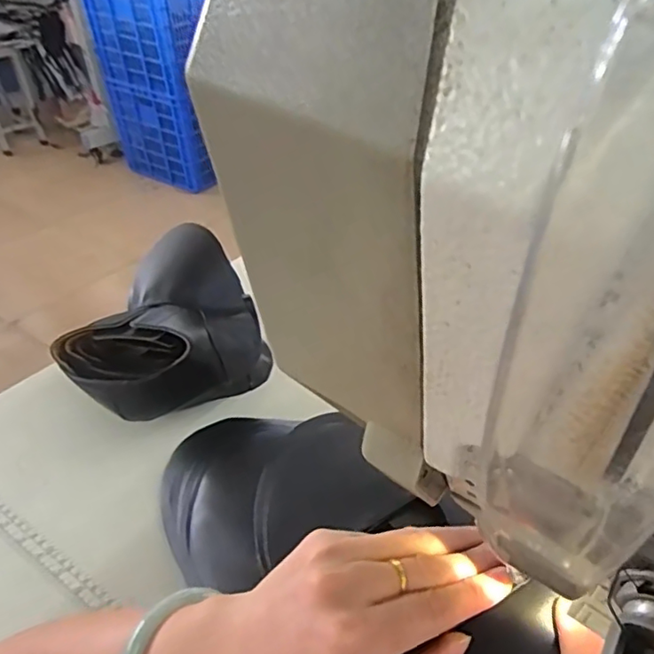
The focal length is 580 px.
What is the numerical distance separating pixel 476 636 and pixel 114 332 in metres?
0.42

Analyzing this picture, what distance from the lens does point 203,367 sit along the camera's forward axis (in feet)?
1.80

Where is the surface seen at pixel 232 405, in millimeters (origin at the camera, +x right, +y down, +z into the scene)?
(-98, 85, 615)

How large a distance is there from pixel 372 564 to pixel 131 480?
0.36m

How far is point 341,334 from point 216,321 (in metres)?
0.46

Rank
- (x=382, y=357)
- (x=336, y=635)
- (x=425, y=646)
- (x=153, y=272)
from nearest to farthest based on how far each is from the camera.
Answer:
(x=382, y=357) < (x=336, y=635) < (x=425, y=646) < (x=153, y=272)

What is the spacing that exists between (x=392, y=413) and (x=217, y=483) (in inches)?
13.60

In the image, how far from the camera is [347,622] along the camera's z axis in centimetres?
20.7

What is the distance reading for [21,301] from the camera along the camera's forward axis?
2318mm

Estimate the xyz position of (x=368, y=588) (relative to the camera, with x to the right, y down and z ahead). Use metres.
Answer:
(0.017, 0.107, 0.225)

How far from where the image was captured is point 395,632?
0.21 meters

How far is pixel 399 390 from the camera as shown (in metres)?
0.15

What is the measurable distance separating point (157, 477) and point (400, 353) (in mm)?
451

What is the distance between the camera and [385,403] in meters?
0.16

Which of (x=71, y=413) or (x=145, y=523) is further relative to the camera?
(x=71, y=413)

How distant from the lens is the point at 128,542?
1.597 feet

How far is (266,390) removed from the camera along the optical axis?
0.62 metres

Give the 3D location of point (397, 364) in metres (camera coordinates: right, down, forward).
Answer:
(0.018, 0.010, 0.146)

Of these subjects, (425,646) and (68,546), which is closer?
(425,646)

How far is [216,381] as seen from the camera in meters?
0.56

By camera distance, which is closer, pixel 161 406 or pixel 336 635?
pixel 336 635

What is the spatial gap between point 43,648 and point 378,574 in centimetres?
21.1

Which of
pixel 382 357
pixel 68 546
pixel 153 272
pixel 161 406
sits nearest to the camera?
pixel 382 357
